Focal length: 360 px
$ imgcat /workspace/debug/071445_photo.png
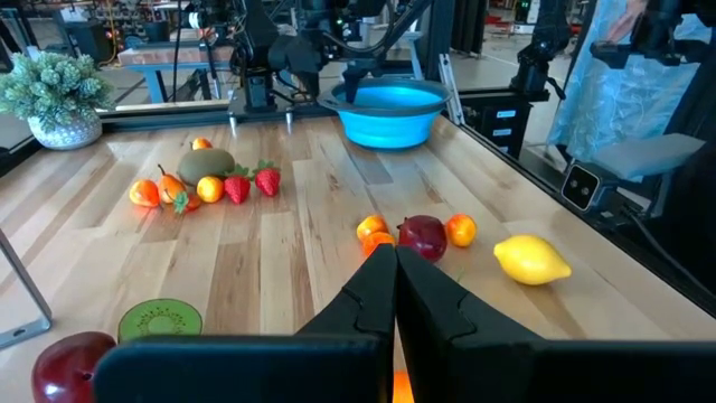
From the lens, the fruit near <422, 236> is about 34 cm away.
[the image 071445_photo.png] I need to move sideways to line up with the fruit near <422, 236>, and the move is 5 cm to the right.
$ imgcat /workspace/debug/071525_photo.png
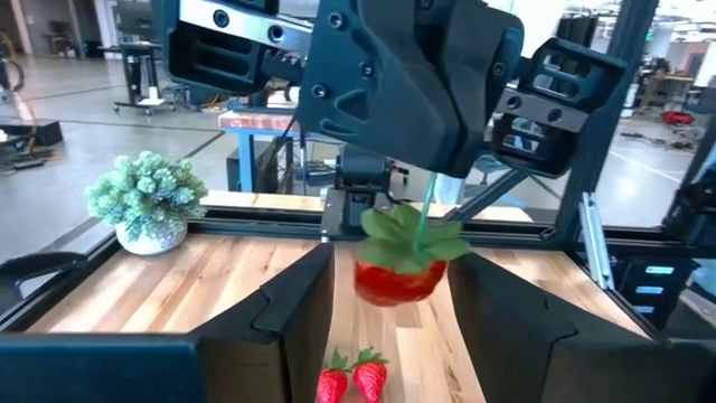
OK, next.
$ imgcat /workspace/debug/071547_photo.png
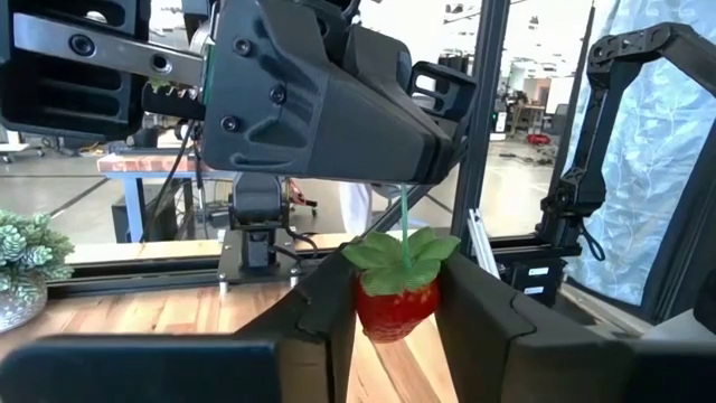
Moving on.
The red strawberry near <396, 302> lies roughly 2 cm from the fingertips.
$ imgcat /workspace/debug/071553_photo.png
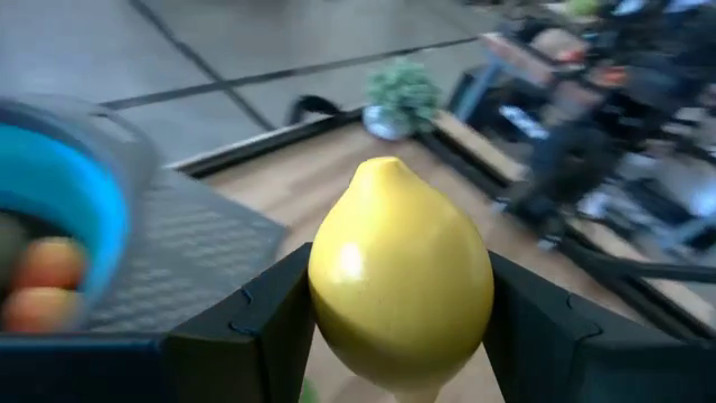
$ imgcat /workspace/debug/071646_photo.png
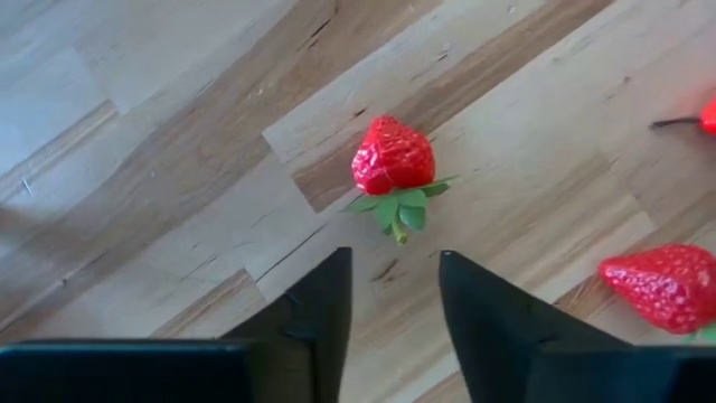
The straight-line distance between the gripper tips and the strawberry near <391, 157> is 4 cm.
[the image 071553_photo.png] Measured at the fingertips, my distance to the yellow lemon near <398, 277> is 4 cm.
